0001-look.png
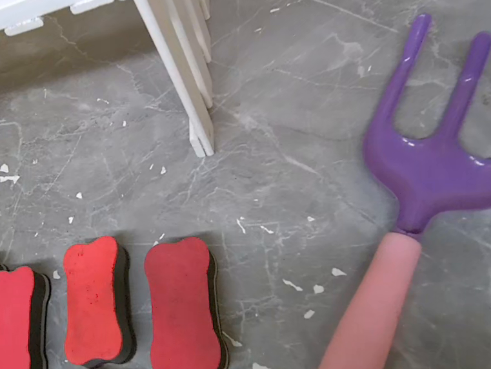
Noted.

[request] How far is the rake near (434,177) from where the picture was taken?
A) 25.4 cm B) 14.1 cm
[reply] A
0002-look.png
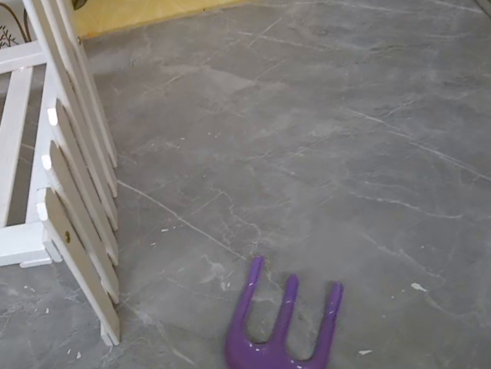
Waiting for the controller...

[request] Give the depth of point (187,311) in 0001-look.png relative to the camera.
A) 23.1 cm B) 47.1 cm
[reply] A
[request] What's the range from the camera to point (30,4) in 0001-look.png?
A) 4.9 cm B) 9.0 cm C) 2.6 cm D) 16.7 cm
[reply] D
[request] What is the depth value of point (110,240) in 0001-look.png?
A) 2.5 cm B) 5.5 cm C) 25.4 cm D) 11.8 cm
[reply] C
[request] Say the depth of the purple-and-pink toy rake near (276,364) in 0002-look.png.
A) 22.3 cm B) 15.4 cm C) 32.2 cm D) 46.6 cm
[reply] C
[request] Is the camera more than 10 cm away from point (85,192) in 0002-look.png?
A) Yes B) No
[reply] A
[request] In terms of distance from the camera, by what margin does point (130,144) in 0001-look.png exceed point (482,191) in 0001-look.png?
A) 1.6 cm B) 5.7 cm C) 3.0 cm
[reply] B
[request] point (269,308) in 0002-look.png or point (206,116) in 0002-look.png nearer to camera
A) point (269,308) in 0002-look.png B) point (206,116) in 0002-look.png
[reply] A
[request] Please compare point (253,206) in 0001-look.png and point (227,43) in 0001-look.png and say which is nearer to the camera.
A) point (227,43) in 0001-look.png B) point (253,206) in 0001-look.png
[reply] B
